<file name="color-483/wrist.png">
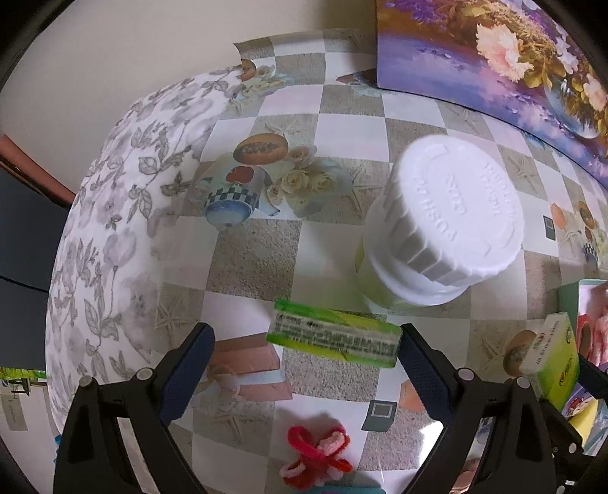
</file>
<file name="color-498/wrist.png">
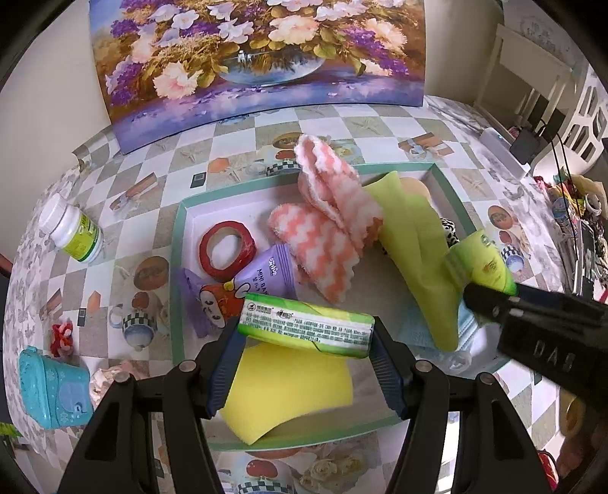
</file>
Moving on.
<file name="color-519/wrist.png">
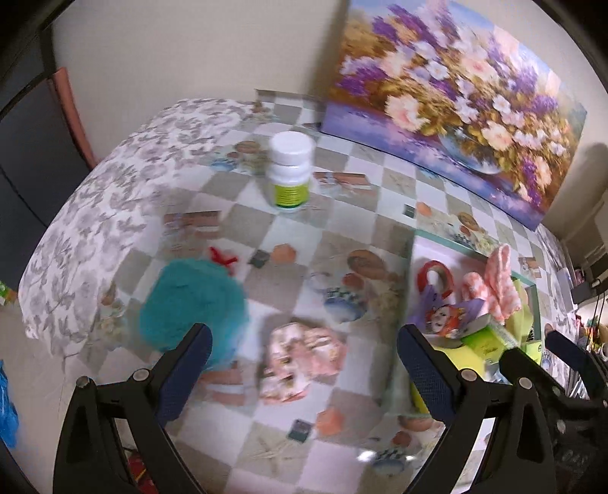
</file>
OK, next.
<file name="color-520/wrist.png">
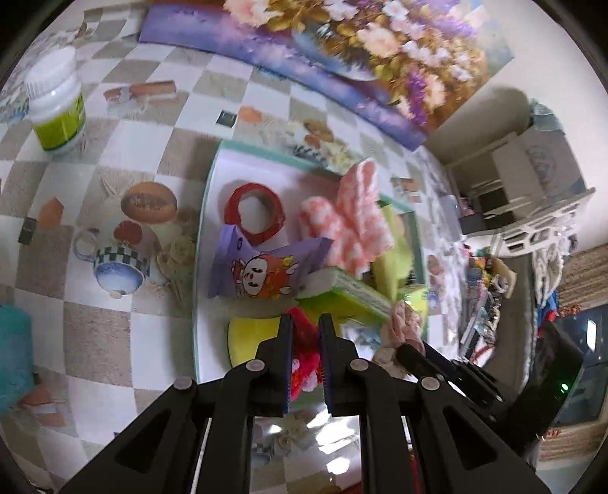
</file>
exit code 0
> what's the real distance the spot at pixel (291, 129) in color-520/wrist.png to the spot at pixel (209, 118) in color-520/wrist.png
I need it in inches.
Close to 4.2 inches.
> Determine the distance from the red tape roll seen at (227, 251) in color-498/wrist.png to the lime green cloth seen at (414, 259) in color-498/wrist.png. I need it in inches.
My estimate is 6.5 inches.
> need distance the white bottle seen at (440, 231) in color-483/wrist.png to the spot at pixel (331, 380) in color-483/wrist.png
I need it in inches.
roughly 4.8 inches
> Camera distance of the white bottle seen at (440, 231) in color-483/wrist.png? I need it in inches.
About 2.1 inches.
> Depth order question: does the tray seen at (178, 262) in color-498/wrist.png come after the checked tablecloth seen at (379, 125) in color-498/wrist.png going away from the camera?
no
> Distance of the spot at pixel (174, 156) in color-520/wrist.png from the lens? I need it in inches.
It's about 7.1 inches away.
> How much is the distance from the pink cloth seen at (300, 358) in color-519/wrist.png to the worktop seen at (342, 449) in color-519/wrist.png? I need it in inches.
I get 4.5 inches.
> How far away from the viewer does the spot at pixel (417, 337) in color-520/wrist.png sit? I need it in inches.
7.3 inches, roughly.
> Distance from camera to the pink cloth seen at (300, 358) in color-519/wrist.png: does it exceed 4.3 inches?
yes
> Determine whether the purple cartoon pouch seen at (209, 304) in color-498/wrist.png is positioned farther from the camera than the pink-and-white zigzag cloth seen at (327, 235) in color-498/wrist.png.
no
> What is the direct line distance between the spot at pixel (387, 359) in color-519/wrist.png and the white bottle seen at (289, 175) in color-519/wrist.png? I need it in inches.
Best guess: 9.3 inches.
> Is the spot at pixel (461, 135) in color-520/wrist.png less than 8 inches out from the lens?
no
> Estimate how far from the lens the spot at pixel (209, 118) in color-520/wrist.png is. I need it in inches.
The camera is 8.1 inches from the spot at pixel (209, 118) in color-520/wrist.png.
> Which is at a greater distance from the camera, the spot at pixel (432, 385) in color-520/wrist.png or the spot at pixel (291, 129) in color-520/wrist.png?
I think the spot at pixel (291, 129) in color-520/wrist.png.
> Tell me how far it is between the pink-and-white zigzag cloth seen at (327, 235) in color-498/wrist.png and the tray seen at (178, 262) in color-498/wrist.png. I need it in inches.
Approximately 5.3 inches.
